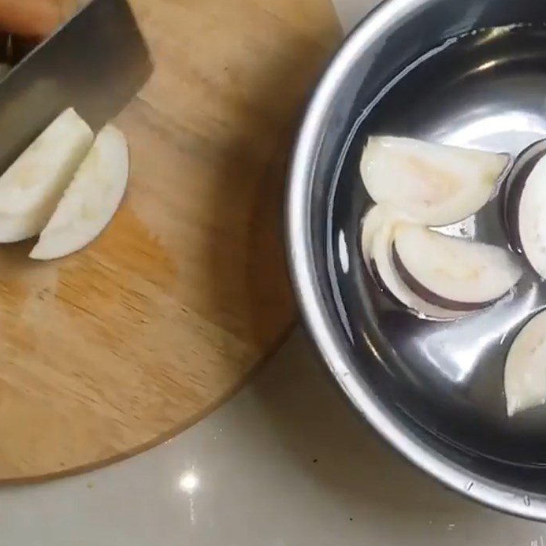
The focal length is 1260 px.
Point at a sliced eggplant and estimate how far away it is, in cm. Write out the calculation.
Pixel: (431, 179)
Edges: (360, 169), (499, 187)
Apparent span = √((499 - 360)² + (187 - 169)²) = 140 px
Physical span ≈ 6.0 cm
Distance from the camera = focal length × physical span / apparent span = 1260 × 6.0 / 140 = 54.0 cm
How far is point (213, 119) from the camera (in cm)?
54.9
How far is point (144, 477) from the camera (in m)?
0.55
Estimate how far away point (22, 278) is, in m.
0.54
